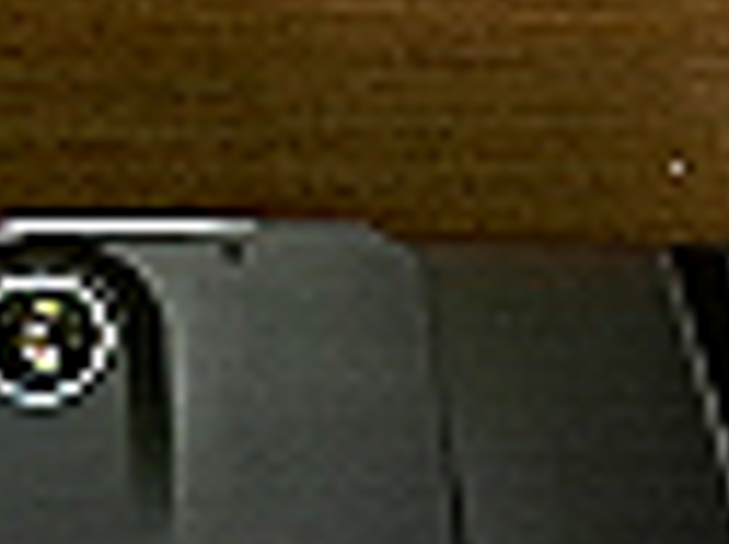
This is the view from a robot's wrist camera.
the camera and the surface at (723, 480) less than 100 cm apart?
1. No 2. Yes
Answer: 2
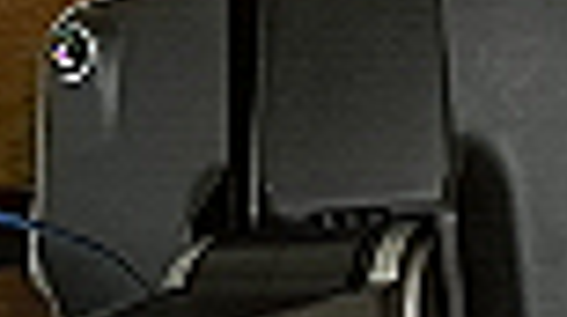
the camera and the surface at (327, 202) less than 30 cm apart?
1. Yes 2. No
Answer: 2
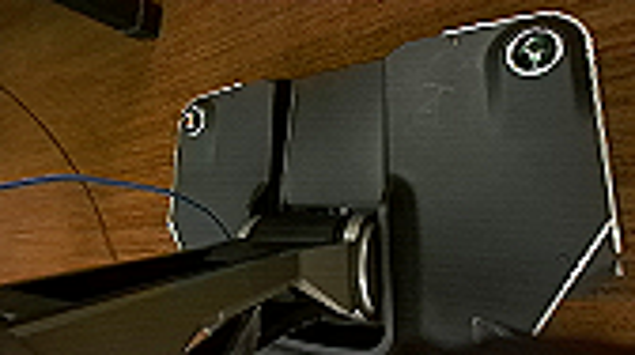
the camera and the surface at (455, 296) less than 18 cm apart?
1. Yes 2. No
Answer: 2
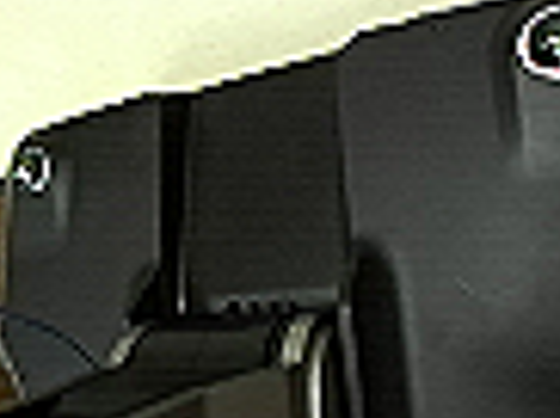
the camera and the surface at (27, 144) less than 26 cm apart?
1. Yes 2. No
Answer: 2
